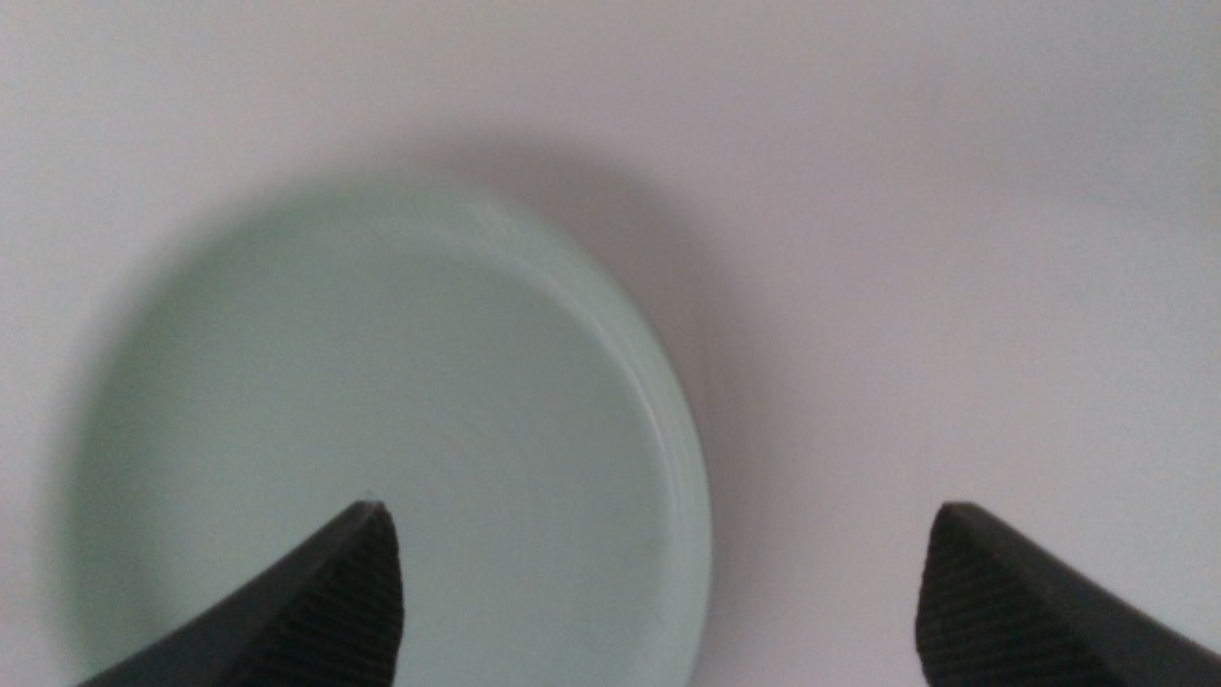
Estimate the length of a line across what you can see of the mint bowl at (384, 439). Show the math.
True size ≈ 18.3 cm
Edges: (81, 434), (695, 434)
Size in the image = 695 - 81 = 614 px
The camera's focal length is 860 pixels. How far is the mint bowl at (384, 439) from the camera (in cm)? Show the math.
Depth = focal length · true size / size in the image = 860 · 18.3 / 614 = 25.6 cm
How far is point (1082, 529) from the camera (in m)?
0.230
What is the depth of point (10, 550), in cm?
27.7
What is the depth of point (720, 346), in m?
0.246
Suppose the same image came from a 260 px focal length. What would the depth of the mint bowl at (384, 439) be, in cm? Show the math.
Depth = focal length · true size / size in the image = 260 · 18.3 / 614 = 7.7 cm
